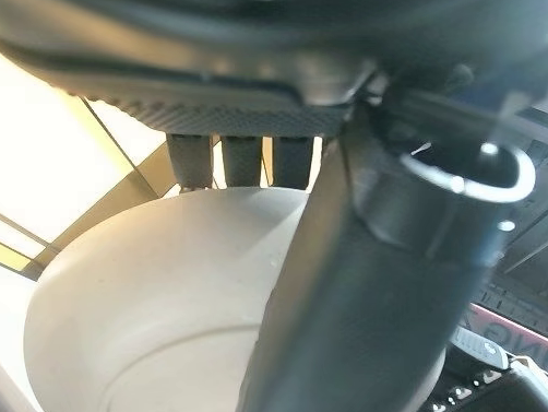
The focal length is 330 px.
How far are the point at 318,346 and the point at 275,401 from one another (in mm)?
23

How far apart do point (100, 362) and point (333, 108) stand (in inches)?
3.92

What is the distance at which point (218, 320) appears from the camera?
0.308 feet

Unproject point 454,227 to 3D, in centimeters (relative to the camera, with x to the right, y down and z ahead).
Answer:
(2.9, 0.4, 5.3)

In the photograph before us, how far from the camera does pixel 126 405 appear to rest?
0.107m

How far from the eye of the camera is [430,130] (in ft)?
0.196

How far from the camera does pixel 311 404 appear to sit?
0.072 metres

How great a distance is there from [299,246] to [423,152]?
2.9 centimetres

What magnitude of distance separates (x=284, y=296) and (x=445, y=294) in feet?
0.104

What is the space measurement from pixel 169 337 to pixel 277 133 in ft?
0.217

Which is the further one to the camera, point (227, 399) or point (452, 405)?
point (452, 405)

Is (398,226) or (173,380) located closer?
(398,226)

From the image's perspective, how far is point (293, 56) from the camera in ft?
0.181

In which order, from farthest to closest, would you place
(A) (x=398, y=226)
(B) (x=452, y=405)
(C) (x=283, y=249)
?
(B) (x=452, y=405) > (C) (x=283, y=249) > (A) (x=398, y=226)

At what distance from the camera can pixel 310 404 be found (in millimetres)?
72

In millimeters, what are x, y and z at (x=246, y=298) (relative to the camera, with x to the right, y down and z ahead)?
(-8, 27, 93)

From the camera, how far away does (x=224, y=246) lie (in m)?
0.101

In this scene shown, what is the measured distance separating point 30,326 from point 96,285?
0.112ft

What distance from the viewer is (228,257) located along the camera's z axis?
9.9 cm

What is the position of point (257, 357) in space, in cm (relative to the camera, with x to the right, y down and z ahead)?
(-0.4, 3.8, 7.9)

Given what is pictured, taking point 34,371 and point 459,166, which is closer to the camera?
point 459,166

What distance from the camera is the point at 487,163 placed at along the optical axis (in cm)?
6.2

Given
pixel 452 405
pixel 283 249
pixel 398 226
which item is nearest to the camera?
pixel 398 226
